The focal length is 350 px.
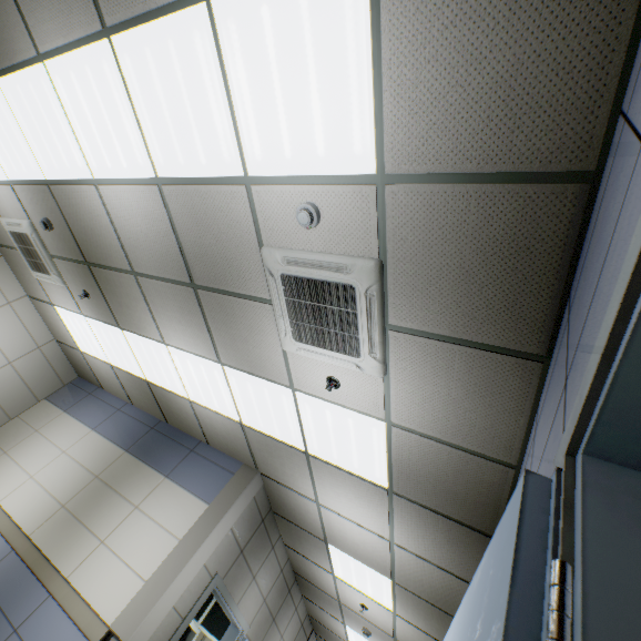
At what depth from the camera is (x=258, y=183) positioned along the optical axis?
8.04 feet

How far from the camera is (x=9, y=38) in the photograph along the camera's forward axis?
2.97 m

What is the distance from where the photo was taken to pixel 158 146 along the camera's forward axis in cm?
275

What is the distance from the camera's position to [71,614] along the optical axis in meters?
3.86

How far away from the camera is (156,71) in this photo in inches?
93.5

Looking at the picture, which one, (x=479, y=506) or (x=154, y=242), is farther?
(x=154, y=242)

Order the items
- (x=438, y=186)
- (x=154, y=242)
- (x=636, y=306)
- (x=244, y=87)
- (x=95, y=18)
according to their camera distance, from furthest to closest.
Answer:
(x=154, y=242)
(x=95, y=18)
(x=244, y=87)
(x=438, y=186)
(x=636, y=306)

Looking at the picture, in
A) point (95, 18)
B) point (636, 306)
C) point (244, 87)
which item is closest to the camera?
point (636, 306)

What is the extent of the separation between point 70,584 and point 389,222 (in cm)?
528

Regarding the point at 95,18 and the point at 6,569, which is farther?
the point at 6,569

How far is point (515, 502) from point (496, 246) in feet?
4.38

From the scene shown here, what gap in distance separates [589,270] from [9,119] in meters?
5.23

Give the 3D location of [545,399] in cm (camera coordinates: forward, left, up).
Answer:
(193, -120, -42)

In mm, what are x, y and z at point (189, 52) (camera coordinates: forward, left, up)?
(2176, 825, 1680)

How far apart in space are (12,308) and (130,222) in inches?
184

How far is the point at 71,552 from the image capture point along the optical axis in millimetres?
4464

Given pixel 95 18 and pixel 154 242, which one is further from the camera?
pixel 154 242

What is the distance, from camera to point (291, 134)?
212cm

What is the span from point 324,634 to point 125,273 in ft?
28.8

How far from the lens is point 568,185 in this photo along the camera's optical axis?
1577mm

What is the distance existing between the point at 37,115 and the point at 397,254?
12.4 feet

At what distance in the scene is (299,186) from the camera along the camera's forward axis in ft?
7.48

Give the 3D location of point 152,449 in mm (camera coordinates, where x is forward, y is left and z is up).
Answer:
(5673, 2684, -2055)
